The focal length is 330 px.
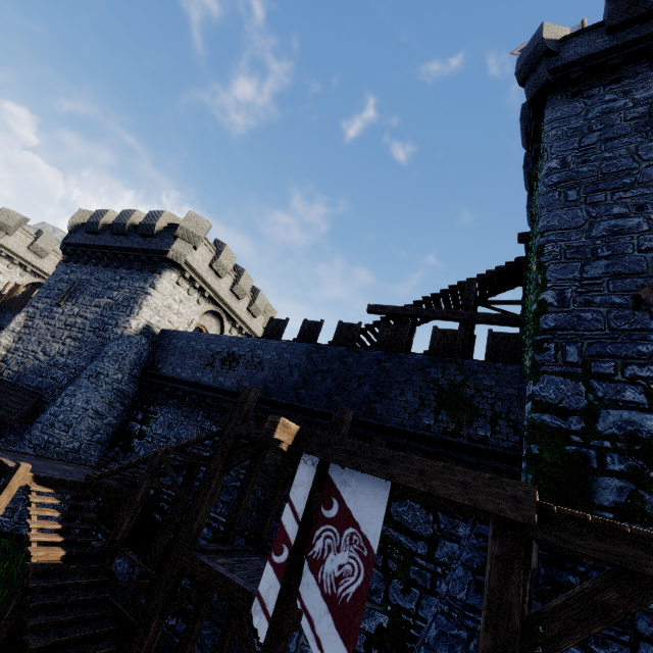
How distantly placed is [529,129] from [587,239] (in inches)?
316

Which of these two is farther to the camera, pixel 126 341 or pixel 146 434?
pixel 126 341

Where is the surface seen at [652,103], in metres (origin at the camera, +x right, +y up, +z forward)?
(9.20, 6.29, 9.21)

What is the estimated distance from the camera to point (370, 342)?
15602 mm

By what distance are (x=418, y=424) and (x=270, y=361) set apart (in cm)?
658

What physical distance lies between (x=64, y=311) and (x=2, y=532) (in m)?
11.4

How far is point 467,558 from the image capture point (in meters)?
5.76

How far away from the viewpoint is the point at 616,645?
455 centimetres

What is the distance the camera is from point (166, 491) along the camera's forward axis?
1318 cm

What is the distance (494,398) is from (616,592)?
6337 millimetres

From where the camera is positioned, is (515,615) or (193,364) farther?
(193,364)

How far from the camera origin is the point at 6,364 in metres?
18.1

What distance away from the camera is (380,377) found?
36.8ft

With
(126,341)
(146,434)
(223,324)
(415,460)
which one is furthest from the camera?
(223,324)

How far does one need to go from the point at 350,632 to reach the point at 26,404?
1817 cm

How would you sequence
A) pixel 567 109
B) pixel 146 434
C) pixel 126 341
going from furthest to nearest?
1. pixel 126 341
2. pixel 146 434
3. pixel 567 109

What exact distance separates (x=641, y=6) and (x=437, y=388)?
1382cm

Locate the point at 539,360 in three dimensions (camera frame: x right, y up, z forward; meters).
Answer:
(4.85, -0.78, 7.44)

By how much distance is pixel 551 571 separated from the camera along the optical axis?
5254 millimetres

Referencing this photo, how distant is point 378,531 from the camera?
491 cm

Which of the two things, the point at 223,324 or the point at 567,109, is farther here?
the point at 223,324

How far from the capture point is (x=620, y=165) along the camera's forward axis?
29.1 ft

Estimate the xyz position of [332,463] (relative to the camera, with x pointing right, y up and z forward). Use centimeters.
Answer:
(10, -239, 569)
